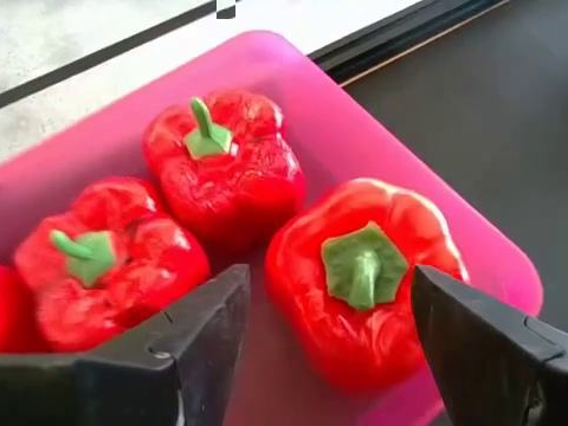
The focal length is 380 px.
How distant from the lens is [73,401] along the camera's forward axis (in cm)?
3.7

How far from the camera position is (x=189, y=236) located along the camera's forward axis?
0.155m

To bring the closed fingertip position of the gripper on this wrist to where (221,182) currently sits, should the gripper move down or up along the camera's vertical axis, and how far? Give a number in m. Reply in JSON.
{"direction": "up", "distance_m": 0.032}

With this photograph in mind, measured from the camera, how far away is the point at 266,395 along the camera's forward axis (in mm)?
175

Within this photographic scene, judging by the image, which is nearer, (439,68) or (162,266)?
(162,266)

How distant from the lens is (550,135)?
23.7cm

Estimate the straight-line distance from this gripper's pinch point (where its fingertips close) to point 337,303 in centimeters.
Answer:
1.9

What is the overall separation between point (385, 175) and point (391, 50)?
14.3cm

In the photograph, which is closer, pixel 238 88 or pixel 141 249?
pixel 141 249

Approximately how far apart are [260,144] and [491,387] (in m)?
0.118

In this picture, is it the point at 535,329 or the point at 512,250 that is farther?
the point at 512,250

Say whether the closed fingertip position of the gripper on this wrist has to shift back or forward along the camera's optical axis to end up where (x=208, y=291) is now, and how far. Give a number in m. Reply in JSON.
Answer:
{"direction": "back", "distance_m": 0.024}

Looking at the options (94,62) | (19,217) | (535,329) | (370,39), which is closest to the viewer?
(535,329)

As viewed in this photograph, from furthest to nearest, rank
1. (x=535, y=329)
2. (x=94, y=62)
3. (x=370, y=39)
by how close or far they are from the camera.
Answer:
(x=94, y=62) → (x=370, y=39) → (x=535, y=329)

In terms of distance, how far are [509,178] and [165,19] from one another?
1.678 meters

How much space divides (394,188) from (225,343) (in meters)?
0.083

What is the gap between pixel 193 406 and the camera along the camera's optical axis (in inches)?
2.67

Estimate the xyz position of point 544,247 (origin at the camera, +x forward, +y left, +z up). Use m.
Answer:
(0.204, -0.143, -0.019)

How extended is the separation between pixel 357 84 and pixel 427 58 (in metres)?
0.057

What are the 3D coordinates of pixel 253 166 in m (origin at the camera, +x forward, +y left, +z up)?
(0.155, 0.012, 0.019)

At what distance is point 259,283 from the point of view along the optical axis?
7.67 inches

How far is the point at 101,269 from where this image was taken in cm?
14.5

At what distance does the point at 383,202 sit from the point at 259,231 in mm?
62

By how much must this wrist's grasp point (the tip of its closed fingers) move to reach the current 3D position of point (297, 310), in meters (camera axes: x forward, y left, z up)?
(0.018, 0.009, -0.012)

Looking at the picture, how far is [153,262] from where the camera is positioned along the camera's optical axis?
0.478 ft

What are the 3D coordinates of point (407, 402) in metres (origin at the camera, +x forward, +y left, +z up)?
(0.144, -0.048, -0.073)

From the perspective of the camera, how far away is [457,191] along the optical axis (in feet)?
0.729
